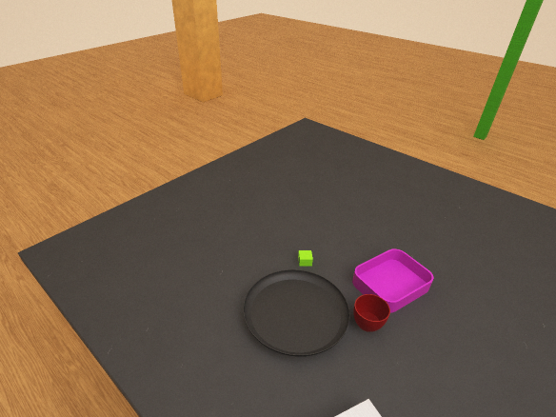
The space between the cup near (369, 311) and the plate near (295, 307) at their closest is 7 millimetres.
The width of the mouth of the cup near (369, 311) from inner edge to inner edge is 59 millimetres.
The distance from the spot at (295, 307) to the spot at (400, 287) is 223 millimetres.
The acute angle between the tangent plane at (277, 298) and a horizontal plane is 0°.
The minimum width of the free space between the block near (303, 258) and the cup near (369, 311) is 144 millimetres.
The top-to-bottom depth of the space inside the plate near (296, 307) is 15 millimetres.
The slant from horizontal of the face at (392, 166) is 0°.
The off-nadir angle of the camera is 53°.
